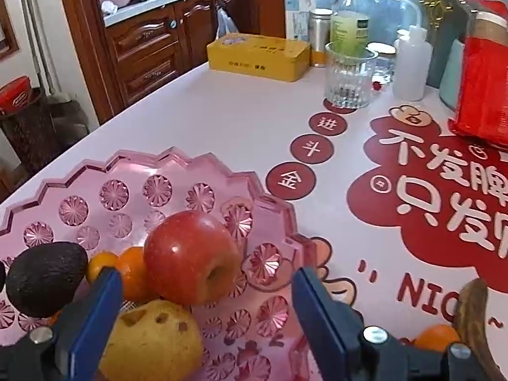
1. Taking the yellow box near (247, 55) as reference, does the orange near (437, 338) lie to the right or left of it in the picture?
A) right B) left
A)
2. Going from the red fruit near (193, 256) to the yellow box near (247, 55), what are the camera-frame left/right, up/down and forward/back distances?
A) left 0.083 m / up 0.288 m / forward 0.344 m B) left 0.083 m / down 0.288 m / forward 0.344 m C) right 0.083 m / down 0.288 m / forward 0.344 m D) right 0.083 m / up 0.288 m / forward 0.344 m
D)
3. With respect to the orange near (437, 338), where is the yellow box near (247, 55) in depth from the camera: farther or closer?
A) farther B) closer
A)
